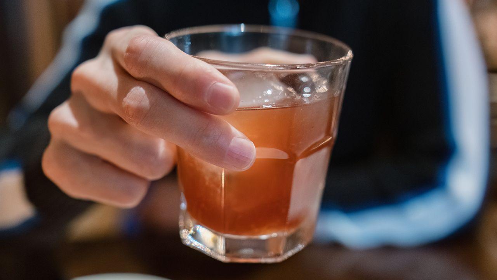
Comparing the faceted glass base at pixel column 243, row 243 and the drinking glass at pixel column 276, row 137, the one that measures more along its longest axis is the drinking glass.
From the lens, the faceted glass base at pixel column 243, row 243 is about 23.1 cm away.
